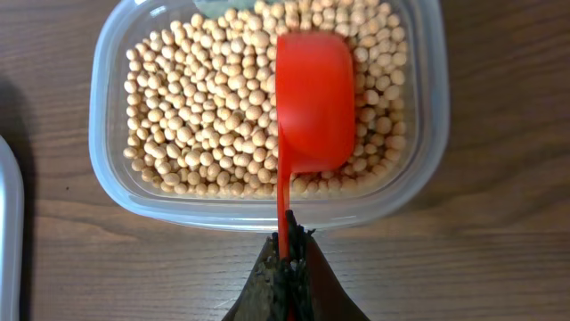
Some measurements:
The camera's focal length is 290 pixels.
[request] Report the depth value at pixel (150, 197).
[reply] around 13.7 centimetres
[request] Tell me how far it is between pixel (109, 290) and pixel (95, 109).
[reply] around 14.8 centimetres
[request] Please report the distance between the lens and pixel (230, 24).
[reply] around 14.6 centimetres
